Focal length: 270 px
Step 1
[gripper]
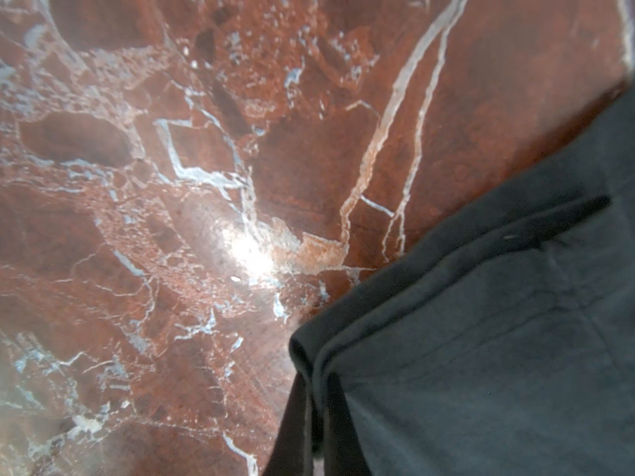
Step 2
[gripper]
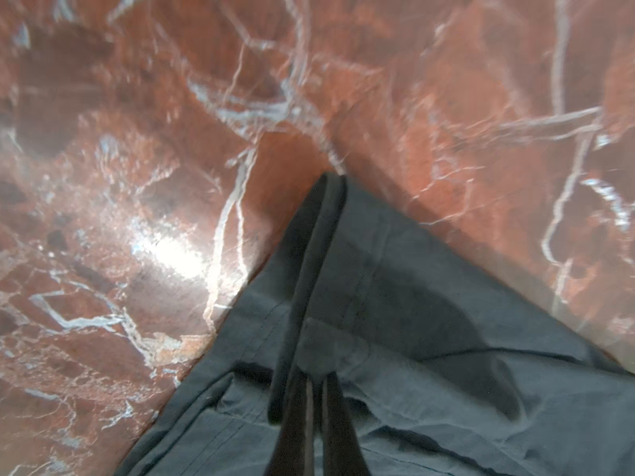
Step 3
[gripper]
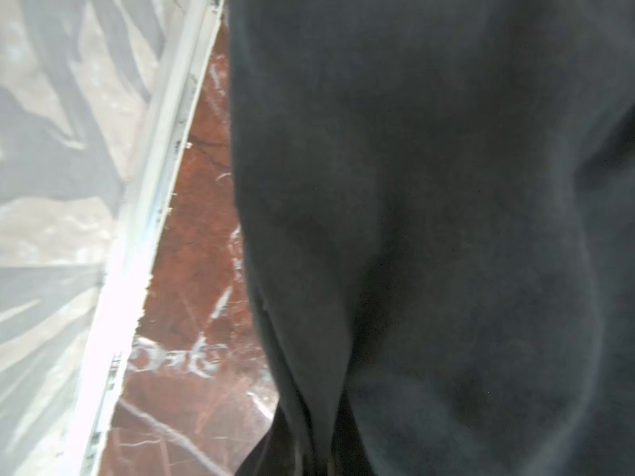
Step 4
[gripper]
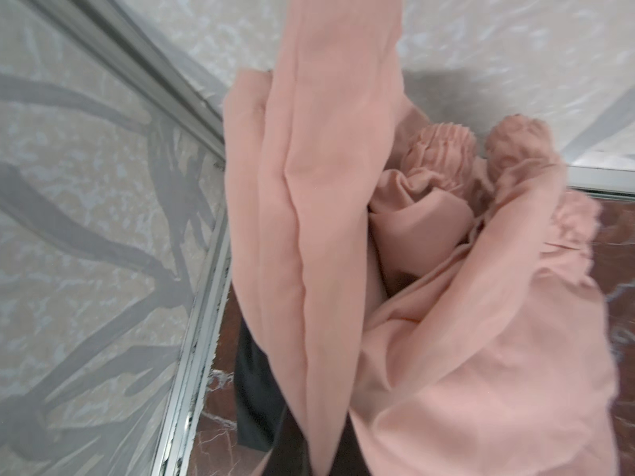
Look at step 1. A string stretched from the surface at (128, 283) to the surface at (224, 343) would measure 4 cm.
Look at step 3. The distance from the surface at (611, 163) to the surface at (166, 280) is 19 cm.
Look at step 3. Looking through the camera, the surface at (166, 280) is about 15 cm away.
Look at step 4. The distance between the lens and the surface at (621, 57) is 16 cm.
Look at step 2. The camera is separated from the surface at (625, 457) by 24 cm.
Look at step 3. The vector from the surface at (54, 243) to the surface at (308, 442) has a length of 21 cm.
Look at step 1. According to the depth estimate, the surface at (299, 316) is 10 cm from the camera.
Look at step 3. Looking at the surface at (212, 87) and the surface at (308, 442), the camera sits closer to the surface at (308, 442).
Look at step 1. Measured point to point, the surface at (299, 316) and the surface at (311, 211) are 4 cm apart.
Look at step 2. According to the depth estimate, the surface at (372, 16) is 10 cm from the camera.
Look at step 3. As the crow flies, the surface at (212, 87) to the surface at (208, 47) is 2 cm.
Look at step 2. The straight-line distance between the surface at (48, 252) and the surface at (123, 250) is 3 cm.
